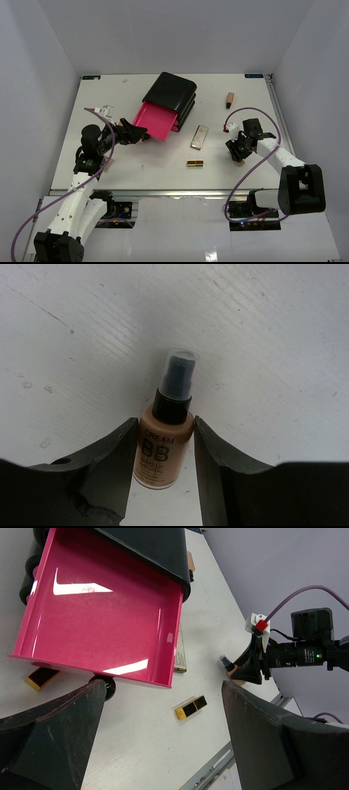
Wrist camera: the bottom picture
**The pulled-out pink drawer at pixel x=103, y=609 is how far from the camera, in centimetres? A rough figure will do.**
around 26 centimetres

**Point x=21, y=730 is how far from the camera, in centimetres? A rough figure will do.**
around 7 centimetres

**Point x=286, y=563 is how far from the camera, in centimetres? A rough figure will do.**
around 72 centimetres

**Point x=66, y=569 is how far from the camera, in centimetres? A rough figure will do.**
around 24 centimetres

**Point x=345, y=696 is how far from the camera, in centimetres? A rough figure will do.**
around 70 centimetres

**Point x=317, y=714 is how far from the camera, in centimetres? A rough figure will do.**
around 76 centimetres

